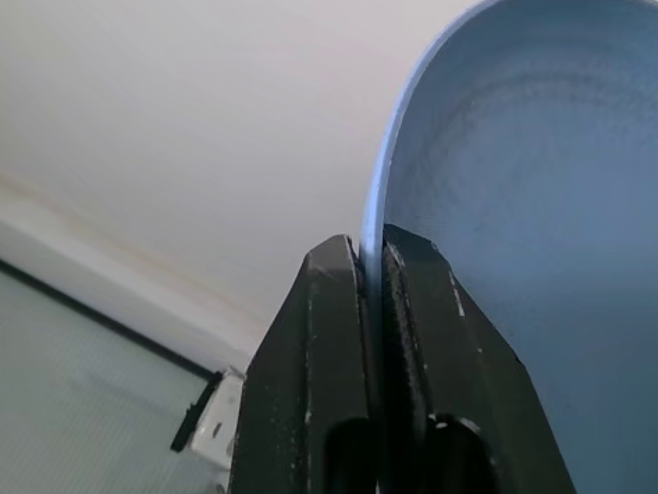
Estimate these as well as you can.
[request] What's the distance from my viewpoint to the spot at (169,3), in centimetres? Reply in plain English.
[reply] It's 83.6 centimetres away.
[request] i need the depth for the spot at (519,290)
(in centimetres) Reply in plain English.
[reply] Roughly 13.4 centimetres.
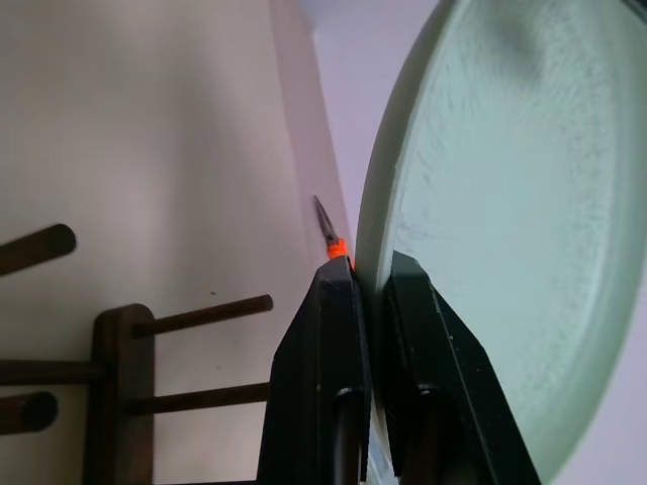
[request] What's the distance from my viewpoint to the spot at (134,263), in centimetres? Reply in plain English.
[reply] It's 23.4 centimetres away.
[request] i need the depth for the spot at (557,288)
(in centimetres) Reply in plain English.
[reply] Roughly 18.2 centimetres.
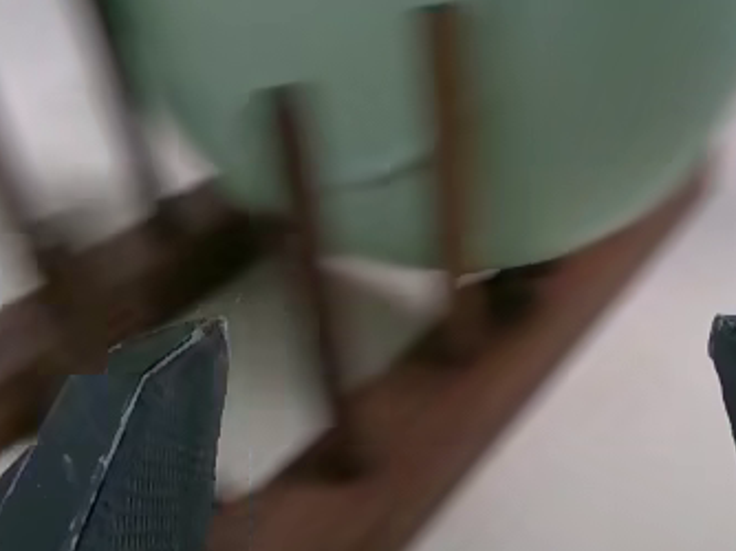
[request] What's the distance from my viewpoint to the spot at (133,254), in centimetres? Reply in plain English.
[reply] It's 23.7 centimetres away.
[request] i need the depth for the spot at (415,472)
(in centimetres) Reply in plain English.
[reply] Roughly 17.4 centimetres.
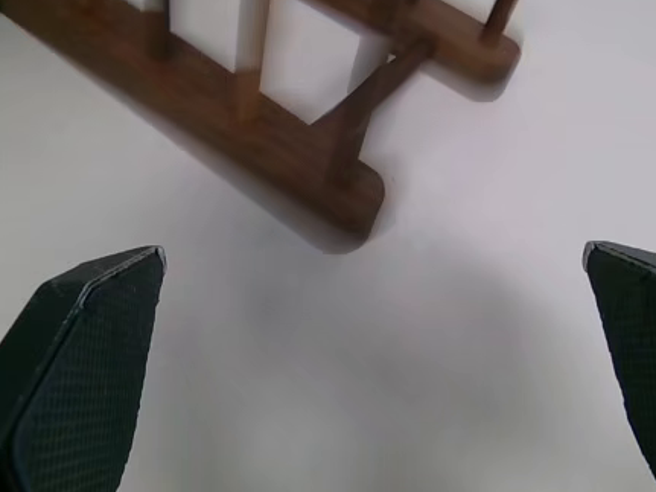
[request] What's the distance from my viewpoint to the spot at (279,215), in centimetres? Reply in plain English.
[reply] It's 18.2 centimetres away.
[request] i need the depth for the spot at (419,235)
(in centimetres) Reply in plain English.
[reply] Roughly 18.5 centimetres.
